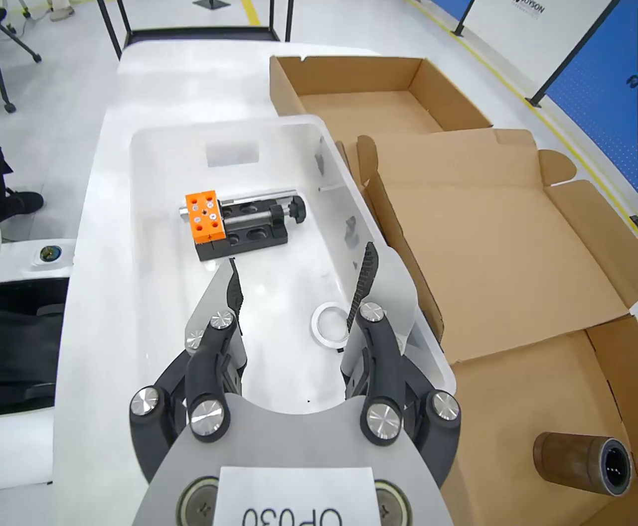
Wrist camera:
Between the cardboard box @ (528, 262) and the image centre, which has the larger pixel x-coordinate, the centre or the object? the object
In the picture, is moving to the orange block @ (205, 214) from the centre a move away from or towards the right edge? away from
